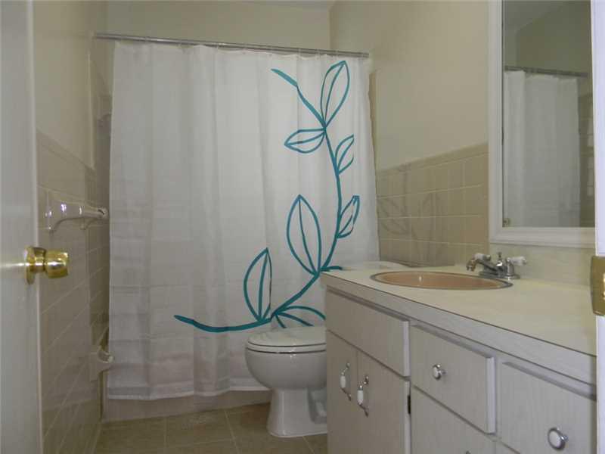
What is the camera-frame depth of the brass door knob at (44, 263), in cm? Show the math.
Edge pixels: (25, 265), (68, 265)
True span across the line of sight ≈ 7.5 cm
Span in the image = 68 − 25 = 43 px
Focal length ≈ 490 px
Depth = focal length × true span / span in the image = 490 × 7.5 / 43 = 85.5 cm
